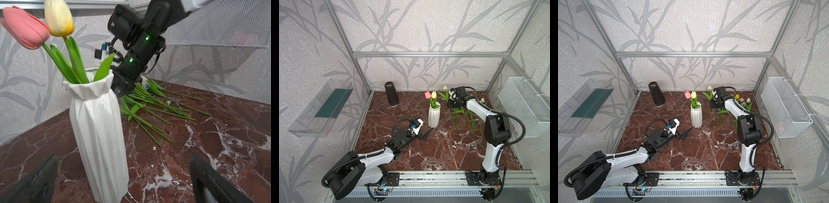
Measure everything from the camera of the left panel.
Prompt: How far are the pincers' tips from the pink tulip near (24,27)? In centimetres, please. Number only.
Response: 15.6

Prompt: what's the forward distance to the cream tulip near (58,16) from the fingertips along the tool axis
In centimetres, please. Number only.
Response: 11.4

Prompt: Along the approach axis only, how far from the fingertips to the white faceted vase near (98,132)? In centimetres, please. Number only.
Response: 8.1

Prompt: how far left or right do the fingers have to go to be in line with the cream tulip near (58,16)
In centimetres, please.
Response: 7.4 left

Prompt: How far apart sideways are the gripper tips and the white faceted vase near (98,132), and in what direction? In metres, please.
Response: 0.033 left

